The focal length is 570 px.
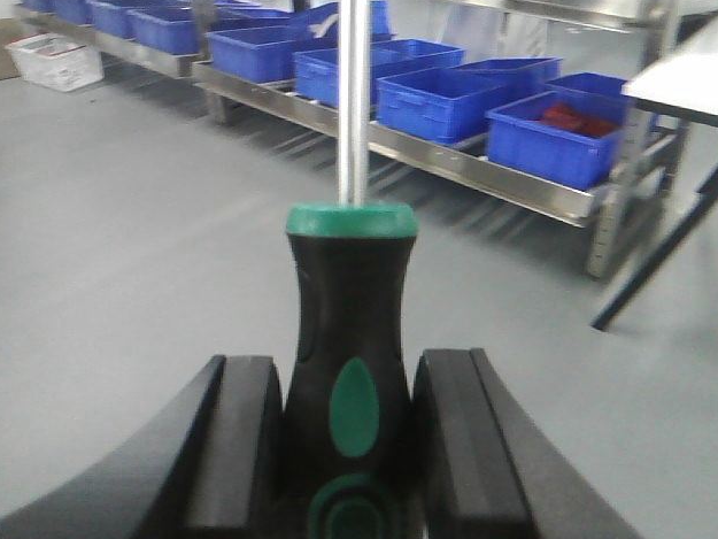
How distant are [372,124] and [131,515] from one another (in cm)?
201.6

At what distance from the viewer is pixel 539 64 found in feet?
7.304

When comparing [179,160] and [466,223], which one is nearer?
[466,223]

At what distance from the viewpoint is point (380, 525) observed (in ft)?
0.345

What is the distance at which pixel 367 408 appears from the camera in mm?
105

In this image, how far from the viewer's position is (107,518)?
0.211ft

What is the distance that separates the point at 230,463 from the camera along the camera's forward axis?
0.274ft

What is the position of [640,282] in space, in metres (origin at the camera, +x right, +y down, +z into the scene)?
(0.746, 0.032, 1.536)

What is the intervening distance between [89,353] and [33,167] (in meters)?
1.368

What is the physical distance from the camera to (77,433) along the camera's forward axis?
141.7 centimetres

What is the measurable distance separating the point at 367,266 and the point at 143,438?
1.82 inches

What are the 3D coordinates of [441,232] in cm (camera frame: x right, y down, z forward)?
(30.8, -13.7, 211.2)

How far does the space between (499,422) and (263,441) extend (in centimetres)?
3.7

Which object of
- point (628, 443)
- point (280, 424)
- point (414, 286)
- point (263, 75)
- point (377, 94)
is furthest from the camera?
point (263, 75)

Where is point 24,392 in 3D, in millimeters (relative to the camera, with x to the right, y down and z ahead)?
(-889, 327, 1521)

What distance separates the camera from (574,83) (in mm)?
2205

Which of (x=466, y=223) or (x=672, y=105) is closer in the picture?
(x=672, y=105)

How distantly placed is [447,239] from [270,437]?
6.603ft

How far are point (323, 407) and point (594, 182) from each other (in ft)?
5.639

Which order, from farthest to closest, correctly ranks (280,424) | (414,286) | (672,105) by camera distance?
(414,286)
(672,105)
(280,424)

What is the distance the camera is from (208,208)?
7.433ft

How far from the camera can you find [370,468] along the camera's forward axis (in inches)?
4.12

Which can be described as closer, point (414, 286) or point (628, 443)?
point (628, 443)
